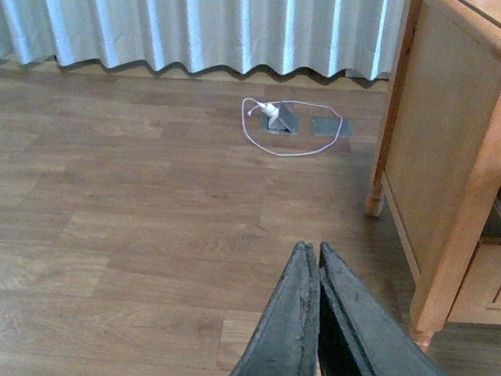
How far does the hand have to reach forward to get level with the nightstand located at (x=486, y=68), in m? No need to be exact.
about 0.35 m
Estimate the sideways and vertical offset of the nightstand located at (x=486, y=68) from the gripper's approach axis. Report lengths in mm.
right by 211 mm, down by 60 mm
